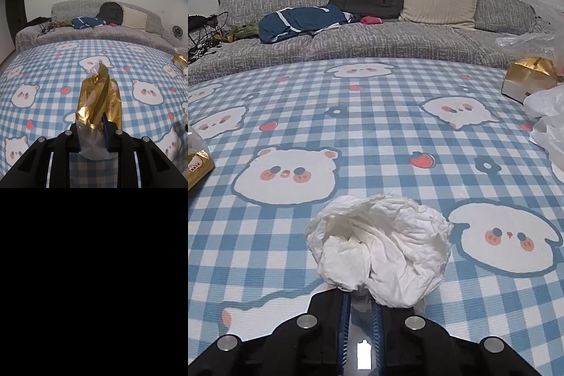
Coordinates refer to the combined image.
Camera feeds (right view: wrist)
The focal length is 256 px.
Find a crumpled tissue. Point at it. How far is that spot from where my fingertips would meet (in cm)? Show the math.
Where the fingertips would meet: at (365, 280), depth ≈ 12.9 cm
Crumpled tissue: at (382, 247), depth ≈ 9.8 cm
Ahead = object depth − fingertip depth = 9.8 − 12.9 = -3.1 cm
Right of the fingertips ≈ 0.6 cm
Down from the fingertips ≈ -2.2 cm
Straight-line distance = √(ahead² + right² + down²) = √((-3.1)² + 0.6² + (-2.2)²) = 3.8 cm
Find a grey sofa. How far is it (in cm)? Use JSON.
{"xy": [398, 36], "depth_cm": 76.1}
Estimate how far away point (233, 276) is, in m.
0.16
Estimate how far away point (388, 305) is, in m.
0.09
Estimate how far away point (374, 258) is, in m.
0.10
